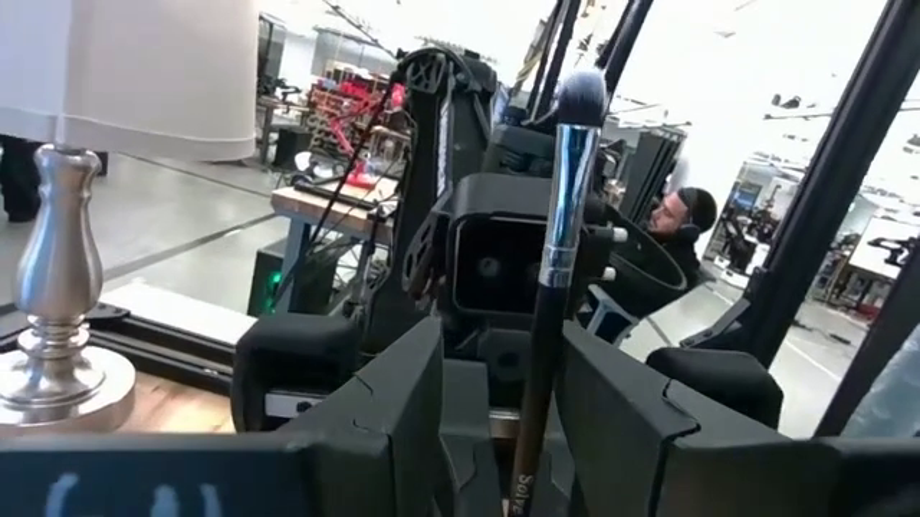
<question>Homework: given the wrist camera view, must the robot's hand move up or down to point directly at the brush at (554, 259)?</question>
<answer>up</answer>
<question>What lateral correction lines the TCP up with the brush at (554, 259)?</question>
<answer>right 0.8 centimeters</answer>
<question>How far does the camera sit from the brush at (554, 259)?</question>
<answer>approx. 9.2 centimeters</answer>
